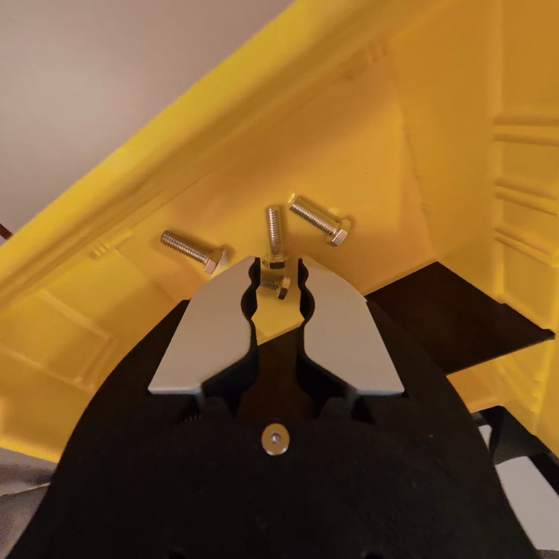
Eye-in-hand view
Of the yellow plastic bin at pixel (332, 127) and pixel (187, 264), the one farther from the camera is pixel (187, 264).
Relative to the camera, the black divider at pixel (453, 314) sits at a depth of fourteen centimetres.
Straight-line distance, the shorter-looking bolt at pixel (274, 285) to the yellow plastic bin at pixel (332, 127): ten centimetres.
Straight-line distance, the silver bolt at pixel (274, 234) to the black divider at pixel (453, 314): twelve centimetres.
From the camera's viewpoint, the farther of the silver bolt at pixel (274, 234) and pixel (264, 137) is the silver bolt at pixel (274, 234).
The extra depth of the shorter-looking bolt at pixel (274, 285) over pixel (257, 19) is six centimetres.
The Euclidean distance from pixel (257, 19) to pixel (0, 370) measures eighteen centimetres.
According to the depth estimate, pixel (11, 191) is thirteen centimetres from the camera.
